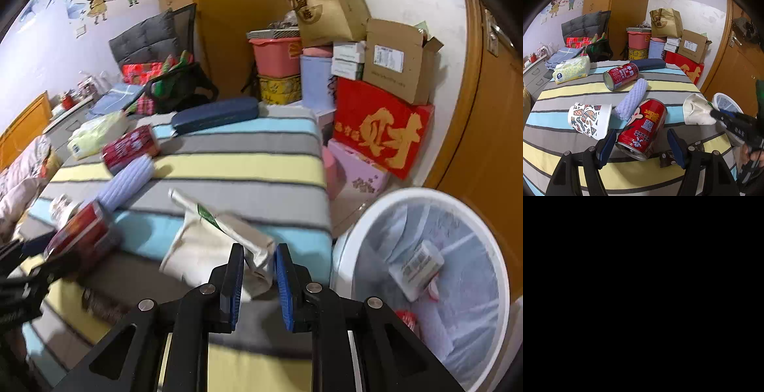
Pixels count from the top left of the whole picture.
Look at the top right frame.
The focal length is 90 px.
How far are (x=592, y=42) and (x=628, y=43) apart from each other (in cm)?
51.7

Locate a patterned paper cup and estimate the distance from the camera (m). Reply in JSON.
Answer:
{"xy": [589, 119], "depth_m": 0.124}

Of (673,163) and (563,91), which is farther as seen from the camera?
(563,91)

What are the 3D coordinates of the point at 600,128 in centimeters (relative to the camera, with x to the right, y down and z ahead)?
(-6.4, 3.4, 12.6)

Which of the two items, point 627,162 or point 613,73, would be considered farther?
point 613,73

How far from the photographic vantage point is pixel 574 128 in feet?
0.448

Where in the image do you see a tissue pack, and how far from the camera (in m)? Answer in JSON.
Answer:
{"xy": [571, 70], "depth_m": 0.209}

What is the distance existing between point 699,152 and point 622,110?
125 millimetres

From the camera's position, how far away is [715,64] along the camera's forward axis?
0.629 metres

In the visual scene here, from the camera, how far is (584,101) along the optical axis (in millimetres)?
183

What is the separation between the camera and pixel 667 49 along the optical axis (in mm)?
754

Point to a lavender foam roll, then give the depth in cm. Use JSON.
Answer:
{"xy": [631, 101], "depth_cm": 16.6}

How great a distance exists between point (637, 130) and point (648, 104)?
0.148ft

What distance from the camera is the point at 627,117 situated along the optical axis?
0.154 metres

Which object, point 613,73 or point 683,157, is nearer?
point 683,157

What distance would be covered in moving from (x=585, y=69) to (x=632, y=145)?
0.268 meters

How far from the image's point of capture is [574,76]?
22.4 cm

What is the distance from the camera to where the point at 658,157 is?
0.416 ft

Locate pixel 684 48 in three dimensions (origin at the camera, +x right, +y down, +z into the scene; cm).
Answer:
(38.0, -51.5, 65.5)

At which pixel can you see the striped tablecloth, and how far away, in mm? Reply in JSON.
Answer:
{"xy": [658, 86], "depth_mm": 250}

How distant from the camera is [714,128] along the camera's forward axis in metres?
0.172

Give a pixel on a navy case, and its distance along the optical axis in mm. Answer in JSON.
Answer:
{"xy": [648, 64], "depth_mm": 302}
